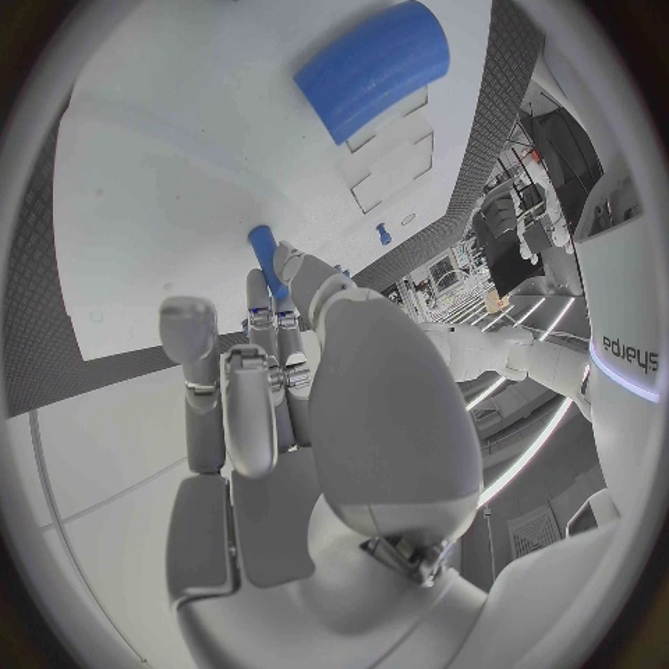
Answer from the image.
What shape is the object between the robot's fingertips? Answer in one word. Cylinder
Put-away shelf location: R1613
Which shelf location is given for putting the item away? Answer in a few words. Shelf location R1613
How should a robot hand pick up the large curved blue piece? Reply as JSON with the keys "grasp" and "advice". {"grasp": "across its narrower width", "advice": "Grip near the middle, lift slowly and keep it level."}
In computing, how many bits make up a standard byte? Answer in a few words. Eight bits
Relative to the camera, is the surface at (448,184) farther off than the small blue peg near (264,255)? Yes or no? yes
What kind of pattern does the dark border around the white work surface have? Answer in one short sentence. It has a fine crisscross pattern.
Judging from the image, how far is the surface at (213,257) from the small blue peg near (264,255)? My estimate is 4.2 centimetres.
